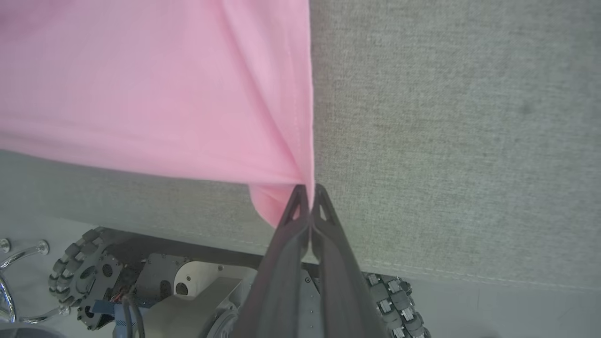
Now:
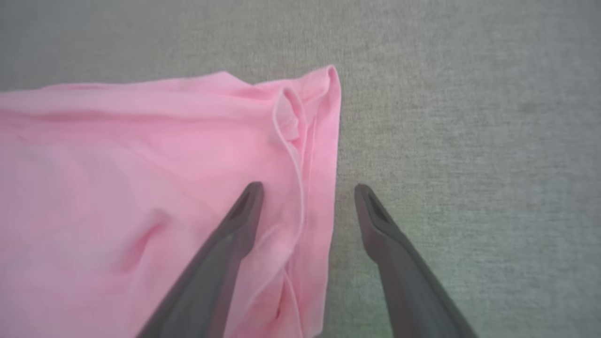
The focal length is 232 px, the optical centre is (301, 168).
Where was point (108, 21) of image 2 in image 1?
out of view
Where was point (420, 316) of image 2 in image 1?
on the gripper
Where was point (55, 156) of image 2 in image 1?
out of view
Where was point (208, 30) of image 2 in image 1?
out of view
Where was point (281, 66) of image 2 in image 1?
out of view
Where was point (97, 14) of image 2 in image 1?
out of view
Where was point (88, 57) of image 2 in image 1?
out of view
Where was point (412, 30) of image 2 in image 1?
out of view
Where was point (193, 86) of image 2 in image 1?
out of view
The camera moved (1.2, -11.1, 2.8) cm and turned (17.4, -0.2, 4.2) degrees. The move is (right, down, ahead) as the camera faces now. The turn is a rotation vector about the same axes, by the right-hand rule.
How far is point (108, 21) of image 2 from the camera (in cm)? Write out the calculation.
Same point in image 1: out of view, so can't triangulate
Estimated depth ≈ 18.2 cm
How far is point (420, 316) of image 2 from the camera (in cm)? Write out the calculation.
Same point in image 1: it moves with the camera, so can't triangulate
Estimated depth ≈ 5.6 cm
